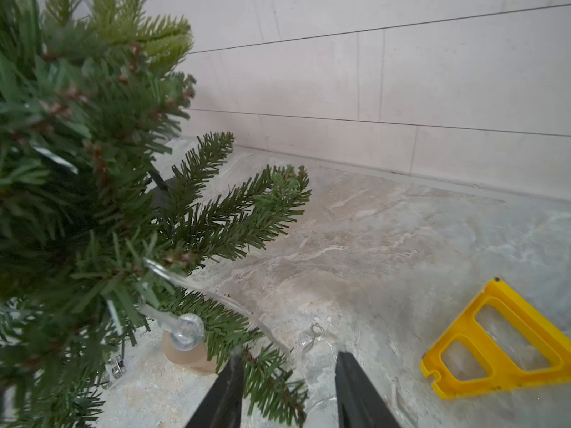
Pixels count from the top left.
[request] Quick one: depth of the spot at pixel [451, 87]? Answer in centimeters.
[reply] 32.8 centimeters
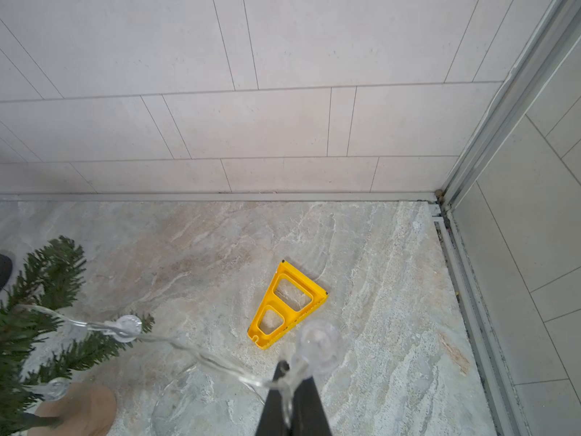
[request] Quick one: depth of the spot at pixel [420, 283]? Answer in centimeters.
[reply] 39.5 centimeters
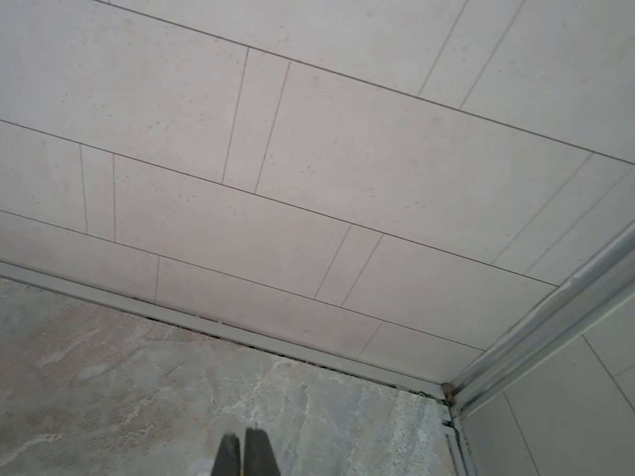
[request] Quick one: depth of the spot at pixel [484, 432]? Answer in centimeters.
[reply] 51.3 centimeters
